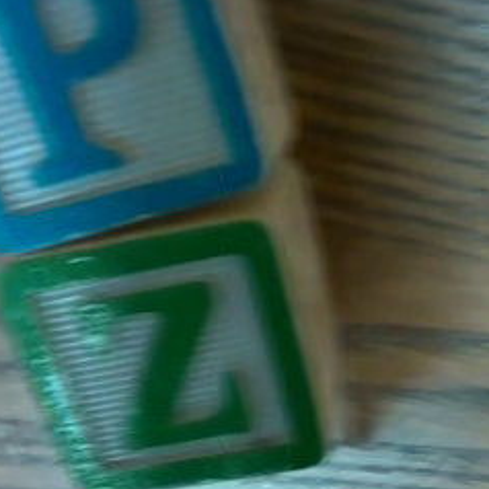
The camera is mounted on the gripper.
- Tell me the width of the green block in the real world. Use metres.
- 0.030 meters
